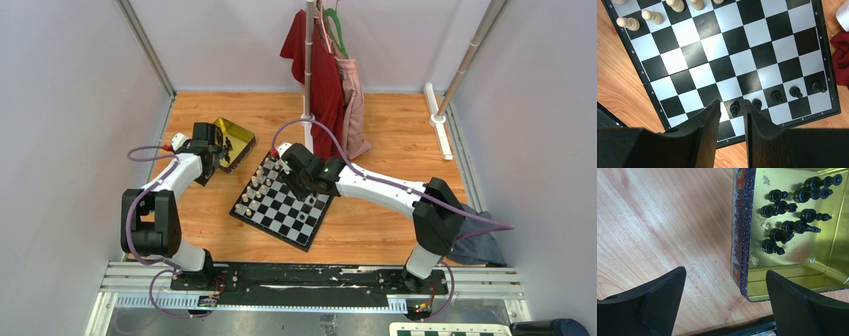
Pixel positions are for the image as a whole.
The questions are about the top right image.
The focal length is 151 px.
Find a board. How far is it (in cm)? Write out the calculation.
Position in the image: (706, 45)
Opposite edges: (638, 73), (832, 73)
Span in pixels = 832 − 638 = 194 px
Real span ≈ 28.9 cm
Depth = focal length × real span ÷ span in pixels = 151 × 28.9 ÷ 194 = 22.5 cm
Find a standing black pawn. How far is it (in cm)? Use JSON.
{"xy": [735, 108], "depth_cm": 22.6}
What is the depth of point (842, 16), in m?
0.195
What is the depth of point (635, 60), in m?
0.219
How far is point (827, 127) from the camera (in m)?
0.261
